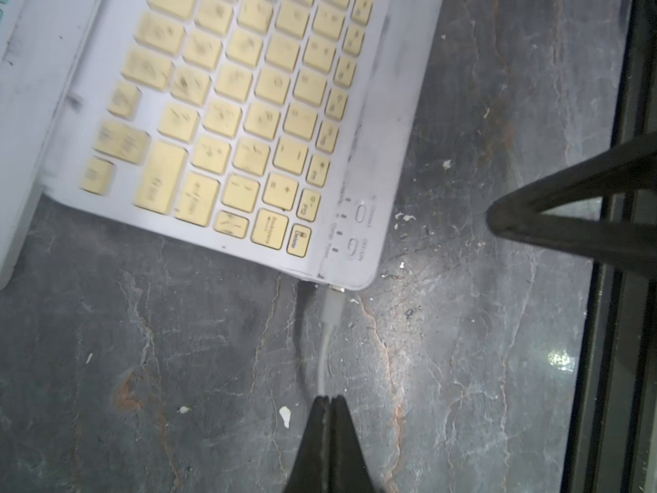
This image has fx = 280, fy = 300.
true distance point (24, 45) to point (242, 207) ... 0.120 metres
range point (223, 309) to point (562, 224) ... 0.155 metres
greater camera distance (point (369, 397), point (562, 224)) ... point (369, 397)
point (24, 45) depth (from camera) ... 0.130 metres
